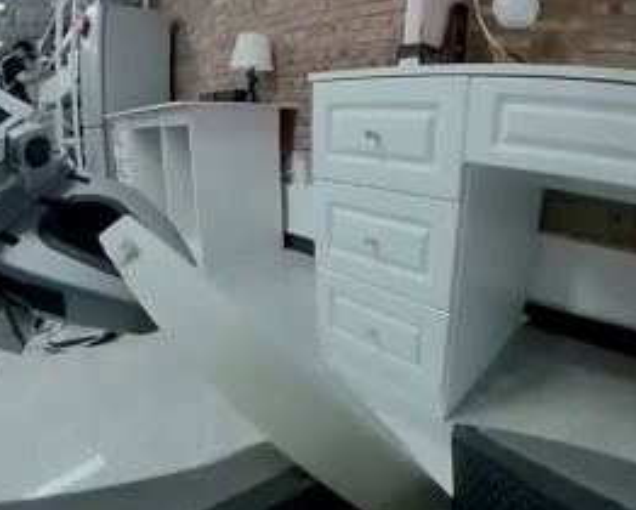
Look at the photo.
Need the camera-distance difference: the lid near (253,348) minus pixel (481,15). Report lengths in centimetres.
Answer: approx. -94.7 centimetres
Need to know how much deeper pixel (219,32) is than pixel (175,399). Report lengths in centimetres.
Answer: approx. 125.8 centimetres
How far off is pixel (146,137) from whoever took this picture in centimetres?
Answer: approx. 212.8 centimetres
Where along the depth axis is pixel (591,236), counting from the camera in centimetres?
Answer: approx. 94.5 centimetres
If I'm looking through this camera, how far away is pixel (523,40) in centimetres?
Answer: approx. 96.4 centimetres
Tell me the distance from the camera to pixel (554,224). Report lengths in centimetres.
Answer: approx. 102.5 centimetres
